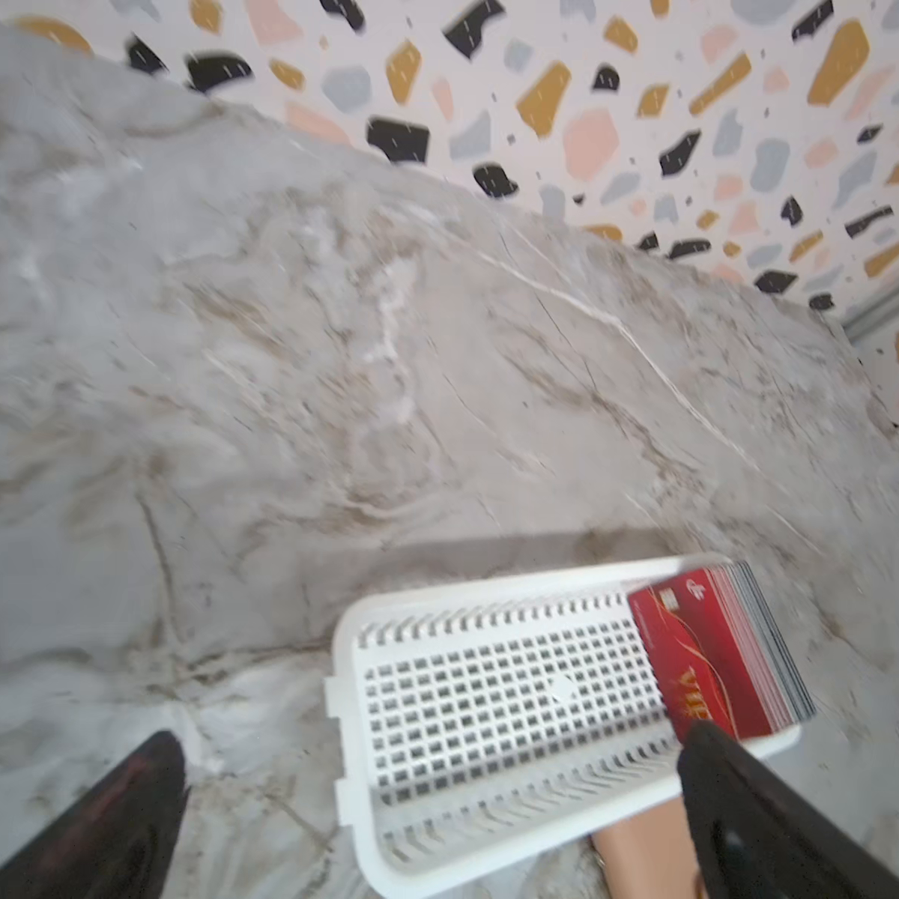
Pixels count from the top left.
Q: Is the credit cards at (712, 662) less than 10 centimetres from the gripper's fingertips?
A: Nope
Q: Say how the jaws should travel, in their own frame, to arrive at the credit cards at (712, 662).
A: 16.0 centimetres right, 13.5 centimetres down, 14.7 centimetres forward
